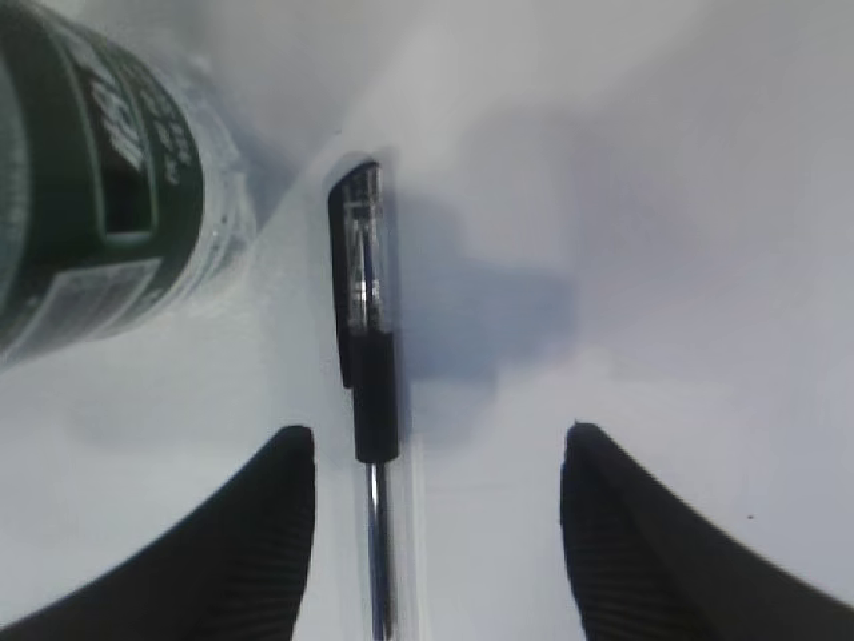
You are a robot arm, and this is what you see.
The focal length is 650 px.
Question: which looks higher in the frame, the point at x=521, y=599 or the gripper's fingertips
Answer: the gripper's fingertips

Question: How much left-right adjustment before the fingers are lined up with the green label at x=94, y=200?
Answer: 1.7 in left

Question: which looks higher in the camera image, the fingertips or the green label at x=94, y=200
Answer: the green label at x=94, y=200

